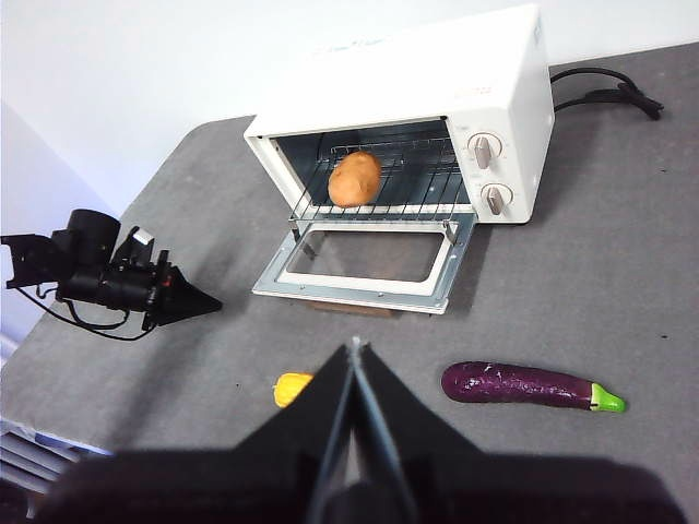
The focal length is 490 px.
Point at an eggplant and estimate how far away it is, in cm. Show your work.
Pixel: (466, 381)
Opposite edges: (532, 402), (535, 368)
Apparent size = sqrt((535 - 532)**2 + (402 - 368)**2) = 34 px
Real size ~ 3.3 cm
Depth = focal length * real size / apparent size = 490 * 3.3 / 34 = 47.6 cm
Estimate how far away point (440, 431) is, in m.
0.087
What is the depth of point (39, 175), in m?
1.442
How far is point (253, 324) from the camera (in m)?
0.718
